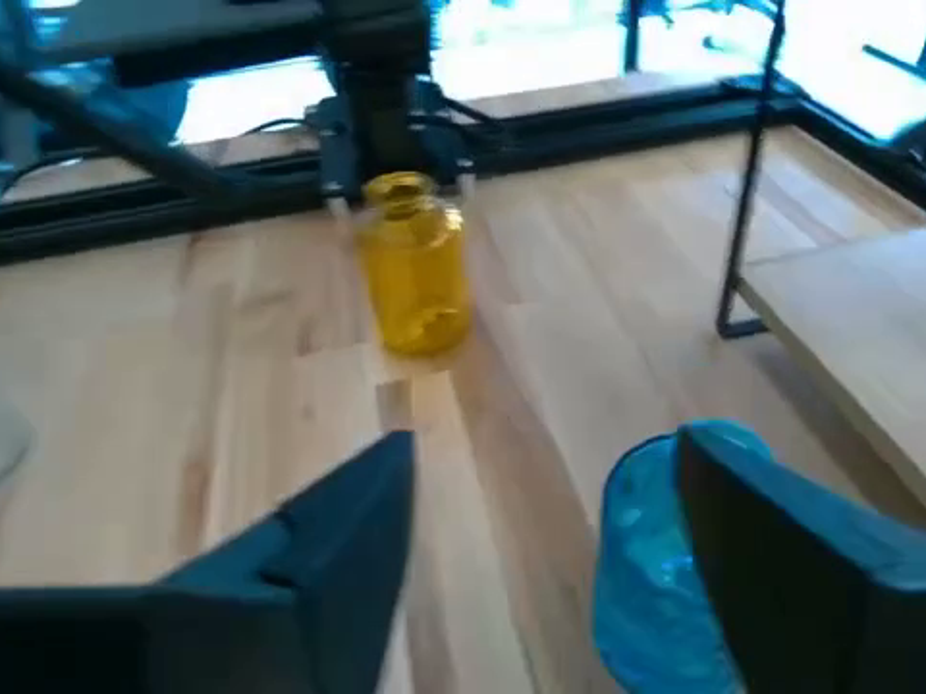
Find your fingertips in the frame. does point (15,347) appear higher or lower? higher
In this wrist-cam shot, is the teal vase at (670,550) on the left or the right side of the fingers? right
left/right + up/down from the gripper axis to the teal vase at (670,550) right: 0.042 m; down: 0.063 m
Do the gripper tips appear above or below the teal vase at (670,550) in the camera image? above
